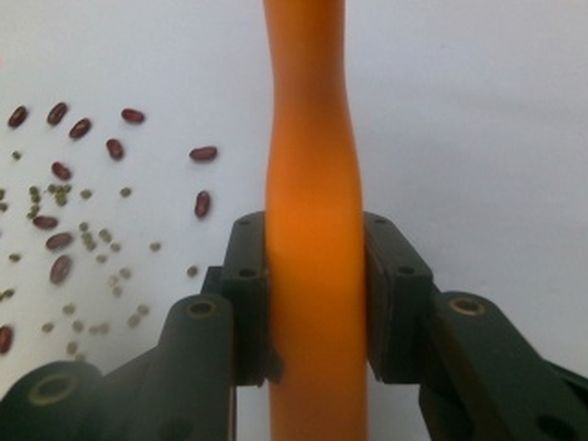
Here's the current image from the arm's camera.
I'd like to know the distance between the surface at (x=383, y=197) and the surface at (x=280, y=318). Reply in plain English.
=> Somewhere around 13.0 cm.
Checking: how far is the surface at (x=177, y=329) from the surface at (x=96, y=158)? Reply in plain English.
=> Around 21.0 cm, point to point.
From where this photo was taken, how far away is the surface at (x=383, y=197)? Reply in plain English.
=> Roughly 20.0 cm.
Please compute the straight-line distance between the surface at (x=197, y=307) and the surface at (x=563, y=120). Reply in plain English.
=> It's about 21.1 cm.
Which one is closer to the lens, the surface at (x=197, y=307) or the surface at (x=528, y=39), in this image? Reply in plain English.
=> The surface at (x=197, y=307) is nearer.
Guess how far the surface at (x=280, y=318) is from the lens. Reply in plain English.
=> It's 8.3 cm away.
